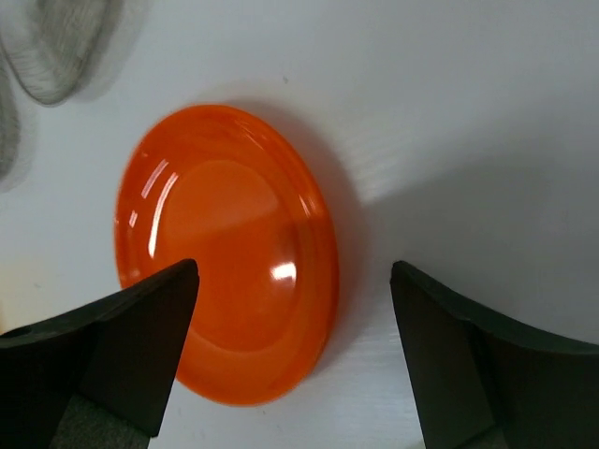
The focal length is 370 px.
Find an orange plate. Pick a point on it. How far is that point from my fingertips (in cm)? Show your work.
Where the fingertips would meet: at (293, 269), depth ≈ 14.9 cm
Orange plate: at (234, 282), depth ≈ 19.4 cm
Ahead = object depth - fingertip depth = 19.4 - 14.9 = 4.5 cm
Right of the fingertips ≈ -3.3 cm
Down from the fingertips ≈ 1.3 cm
Straight-line distance = √(ahead² + right² + down²) = √(4.5² + (-3.3)² + 1.3²) = 5.7 cm
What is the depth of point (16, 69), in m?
0.29
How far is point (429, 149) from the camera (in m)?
0.14
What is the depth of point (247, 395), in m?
0.18
